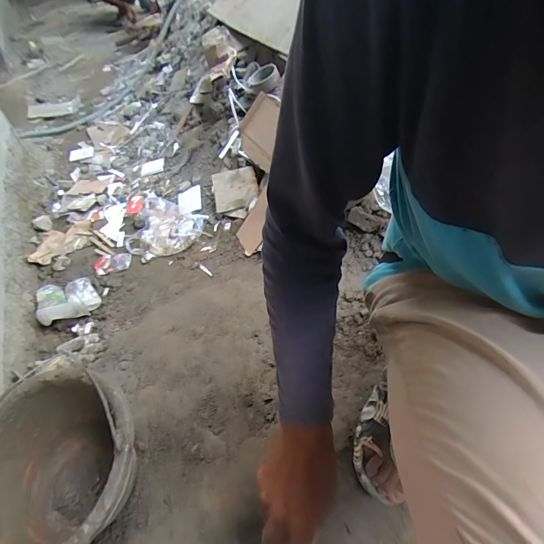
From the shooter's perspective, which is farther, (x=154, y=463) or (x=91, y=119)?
(x=91, y=119)

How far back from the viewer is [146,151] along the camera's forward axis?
152.4cm

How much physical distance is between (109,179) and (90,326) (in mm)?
756

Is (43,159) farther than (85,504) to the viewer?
Yes

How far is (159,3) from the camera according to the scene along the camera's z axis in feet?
6.483

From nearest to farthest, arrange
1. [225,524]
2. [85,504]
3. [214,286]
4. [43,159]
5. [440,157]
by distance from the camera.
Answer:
[440,157] → [225,524] → [85,504] → [214,286] → [43,159]

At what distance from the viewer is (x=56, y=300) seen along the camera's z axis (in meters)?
1.024

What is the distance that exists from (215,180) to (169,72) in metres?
0.894

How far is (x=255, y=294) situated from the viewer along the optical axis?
85.5 centimetres

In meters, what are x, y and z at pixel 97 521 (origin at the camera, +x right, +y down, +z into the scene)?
(-0.210, 0.300, 0.430)

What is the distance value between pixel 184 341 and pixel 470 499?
66.4cm

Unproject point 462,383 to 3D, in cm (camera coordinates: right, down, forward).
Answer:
(13.0, 7.6, 24.3)

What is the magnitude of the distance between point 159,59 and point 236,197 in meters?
1.208

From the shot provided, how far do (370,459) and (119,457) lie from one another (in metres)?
0.361

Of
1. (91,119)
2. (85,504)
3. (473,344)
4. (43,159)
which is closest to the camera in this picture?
(473,344)

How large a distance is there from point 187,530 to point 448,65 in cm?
61.3

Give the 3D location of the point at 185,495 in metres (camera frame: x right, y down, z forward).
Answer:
(-0.135, 0.350, 0.559)

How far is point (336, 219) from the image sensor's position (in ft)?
1.177

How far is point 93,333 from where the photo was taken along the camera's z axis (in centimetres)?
94.1

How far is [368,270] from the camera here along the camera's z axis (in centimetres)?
86.6

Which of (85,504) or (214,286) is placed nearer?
(85,504)

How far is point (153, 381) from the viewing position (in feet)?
2.370

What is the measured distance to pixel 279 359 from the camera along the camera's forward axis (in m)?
0.432
